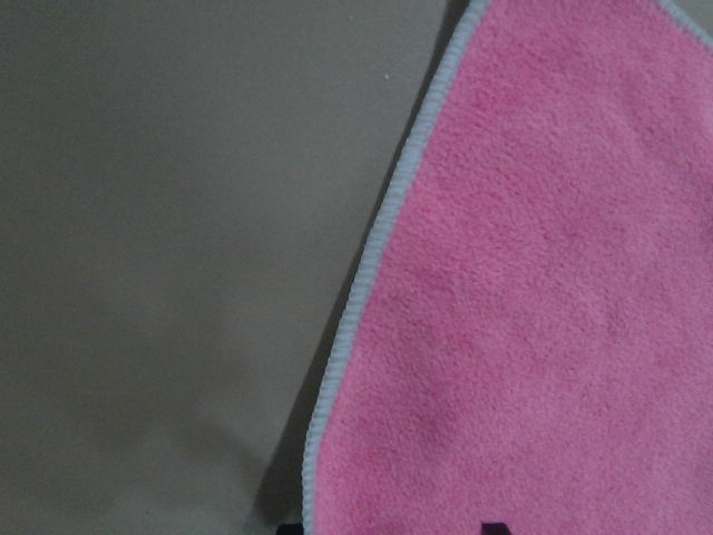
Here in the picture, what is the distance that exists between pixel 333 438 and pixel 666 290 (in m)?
0.136

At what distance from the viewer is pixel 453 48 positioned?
159 mm

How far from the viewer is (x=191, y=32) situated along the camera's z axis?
13.9 cm

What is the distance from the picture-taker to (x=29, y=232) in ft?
0.427

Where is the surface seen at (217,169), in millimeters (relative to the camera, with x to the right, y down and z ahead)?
(-38, -28, 143)

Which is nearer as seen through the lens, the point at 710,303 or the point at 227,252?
the point at 227,252

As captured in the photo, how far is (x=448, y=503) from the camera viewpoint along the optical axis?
17.0 cm

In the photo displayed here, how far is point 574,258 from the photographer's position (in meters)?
0.181

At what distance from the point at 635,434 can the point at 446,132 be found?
5.29 inches

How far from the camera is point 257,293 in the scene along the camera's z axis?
0.149m

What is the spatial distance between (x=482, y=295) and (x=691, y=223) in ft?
0.301

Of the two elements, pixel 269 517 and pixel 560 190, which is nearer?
pixel 269 517

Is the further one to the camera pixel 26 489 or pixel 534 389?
pixel 534 389

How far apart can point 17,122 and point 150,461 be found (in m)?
0.095

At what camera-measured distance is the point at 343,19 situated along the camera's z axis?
0.152 meters

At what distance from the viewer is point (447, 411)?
16.9 centimetres

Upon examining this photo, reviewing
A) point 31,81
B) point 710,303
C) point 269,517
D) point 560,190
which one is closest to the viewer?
point 31,81

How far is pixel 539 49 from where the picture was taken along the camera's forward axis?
0.171 meters

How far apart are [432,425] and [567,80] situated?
4.86 inches

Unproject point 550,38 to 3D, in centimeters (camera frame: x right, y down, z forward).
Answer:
(6.5, -7.7, 17.2)

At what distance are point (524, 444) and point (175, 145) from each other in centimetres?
14.7

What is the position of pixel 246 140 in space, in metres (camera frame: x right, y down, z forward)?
(-0.031, -0.036, 0.145)

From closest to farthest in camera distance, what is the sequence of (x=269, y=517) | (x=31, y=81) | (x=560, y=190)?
1. (x=31, y=81)
2. (x=269, y=517)
3. (x=560, y=190)
